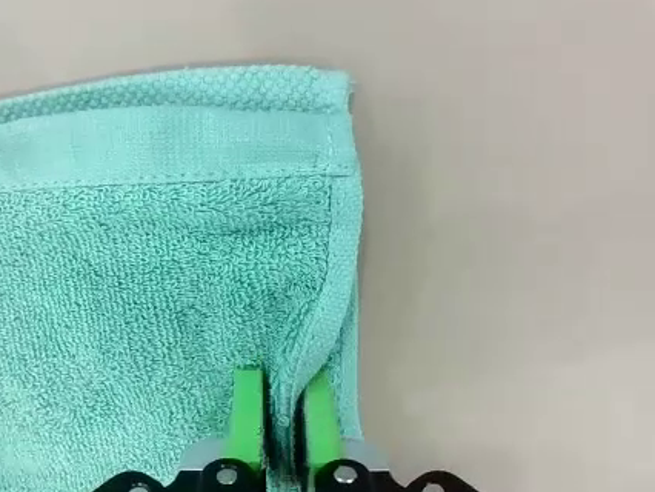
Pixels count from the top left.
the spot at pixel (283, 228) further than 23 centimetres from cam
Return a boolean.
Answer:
false
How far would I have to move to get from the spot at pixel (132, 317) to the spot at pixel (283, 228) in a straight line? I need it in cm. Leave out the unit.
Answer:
4.5
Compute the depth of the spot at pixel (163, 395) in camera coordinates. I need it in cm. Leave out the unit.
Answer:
13.9
